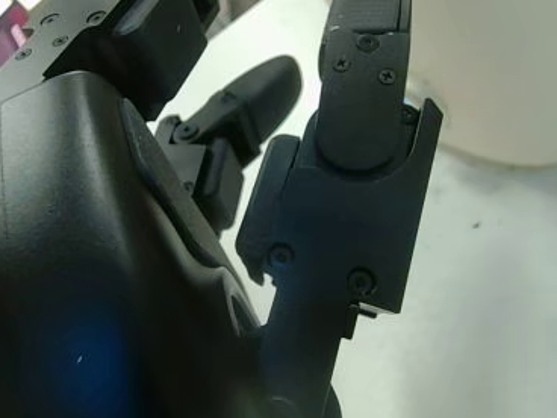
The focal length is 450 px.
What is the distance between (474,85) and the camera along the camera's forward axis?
0.162m

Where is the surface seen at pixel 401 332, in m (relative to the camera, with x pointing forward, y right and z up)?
(0.178, 0.048, -0.048)

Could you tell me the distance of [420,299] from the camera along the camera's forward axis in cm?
18.2

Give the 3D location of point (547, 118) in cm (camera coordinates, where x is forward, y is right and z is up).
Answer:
(16.3, 9.6, 3.2)

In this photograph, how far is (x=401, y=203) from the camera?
0.076 m

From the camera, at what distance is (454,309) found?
17.0cm

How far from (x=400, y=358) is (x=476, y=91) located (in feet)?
0.333

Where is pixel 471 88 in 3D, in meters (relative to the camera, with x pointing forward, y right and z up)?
(0.164, 0.070, 0.044)

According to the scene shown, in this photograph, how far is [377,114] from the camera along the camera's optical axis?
0.078m

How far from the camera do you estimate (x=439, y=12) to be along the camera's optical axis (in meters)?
0.146

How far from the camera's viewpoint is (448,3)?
14.3 cm

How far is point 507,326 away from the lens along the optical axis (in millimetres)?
155

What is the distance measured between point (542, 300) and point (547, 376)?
0.99 inches

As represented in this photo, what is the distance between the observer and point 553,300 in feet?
0.495
